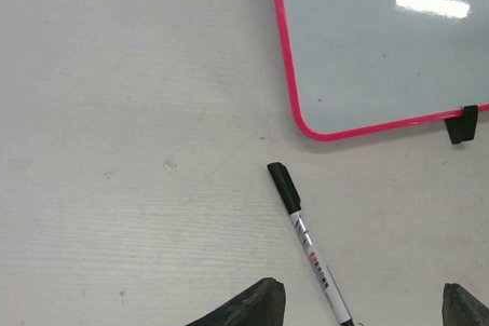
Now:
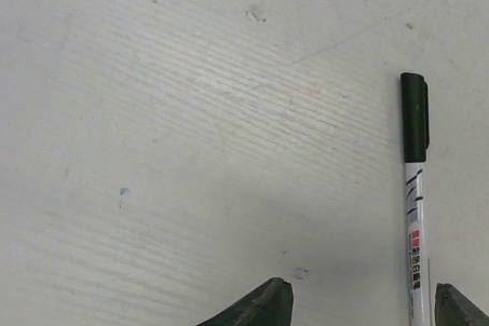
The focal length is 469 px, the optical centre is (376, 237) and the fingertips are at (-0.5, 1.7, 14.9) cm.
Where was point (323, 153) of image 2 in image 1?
[238, 228]
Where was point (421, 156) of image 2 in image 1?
[297, 207]
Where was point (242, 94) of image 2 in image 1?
[176, 211]
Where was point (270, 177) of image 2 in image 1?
[209, 253]
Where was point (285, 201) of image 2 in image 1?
[224, 264]
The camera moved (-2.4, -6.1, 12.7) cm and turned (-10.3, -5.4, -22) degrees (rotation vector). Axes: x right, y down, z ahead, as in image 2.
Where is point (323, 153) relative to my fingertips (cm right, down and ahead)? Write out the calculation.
Same point in image 1: (238, 228)
Lens distortion: small
Corrected for the turn = (238, 228) rotated by (10.3, 5.4, 22) degrees = (310, 102)
Disparity in y = 102 - 153 = -51 px
Pixels from centre = 102 - 237 = -135 px
Depth = (focal length * move down - pixels from centre * move ahead) / disparity = (469 * (-6.1) - (-135) * 12.7) / (-51) = (-2860.9 - (-1714.5)) / (-51) = -1146.4 / (-51) = 22.5 cm
Right of the camera = (x - centre x) * depth / focal length = (323 - 376) * 22.5 / 469 = -2.5 cm
Down from the camera = (y - centre y) * depth / focal length = (153 - 237) * 22.5 / 469 = -4.0 cm
From the fingertips = (right, down, depth) - fingertips = (-2.5, -4.0, 22.5) - (-0.5, 1.7, 14.9) = (-2.0, -5.7, 7.6) cm
Would the fingertips close on that exact spot? no
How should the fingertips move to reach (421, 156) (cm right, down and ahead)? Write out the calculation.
Same point in image 1: (297, 207)
Lens distortion: small
Corrected for the turn = (297, 207) rotated by (10.3, 5.4, 22) degrees = (373, 103)
Disparity in y = 103 - 156 = -53 px
Pixels from centre = 103 - 237 = -134 px
Depth = (focal length * move down - pixels from centre * move ahead) / disparity = (469 * (-6.1) - (-134) * 12.7) / (-53) = (-2860.9 - (-1701.8)) / (-53) = -1159.1 / (-53) = 21.9 cm
Right of the camera = (x - centre x) * depth / focal length = (421 - 376) * 21.9 / 469 = 2.1 cm
Down from the camera = (y - centre y) * depth / focal length = (156 - 237) * 21.9 / 469 = -3.8 cm
From the fingertips = (right, down, depth) - fingertips = (2.1, -3.8, 21.9) - (-0.5, 1.7, 14.9) = (2.6, -5.5, 7.0) cm
Would the fingertips close on that exact spot? no
